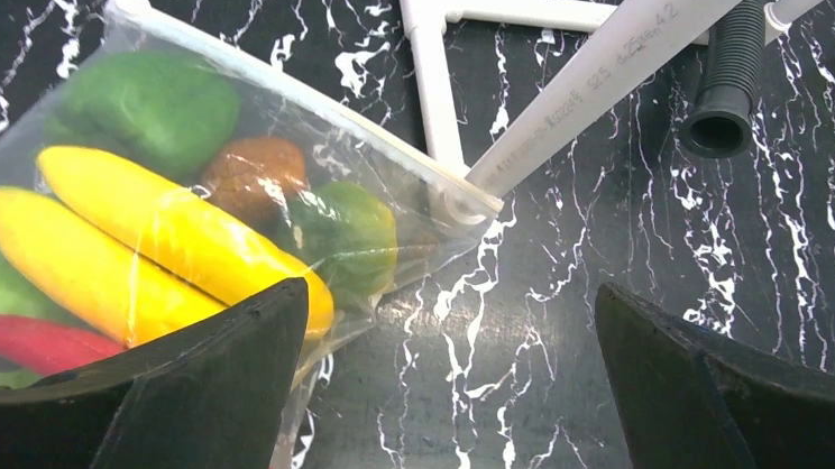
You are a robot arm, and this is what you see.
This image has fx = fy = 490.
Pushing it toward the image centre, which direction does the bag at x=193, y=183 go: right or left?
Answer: right
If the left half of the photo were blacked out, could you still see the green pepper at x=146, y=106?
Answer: no
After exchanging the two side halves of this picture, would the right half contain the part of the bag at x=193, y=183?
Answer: yes
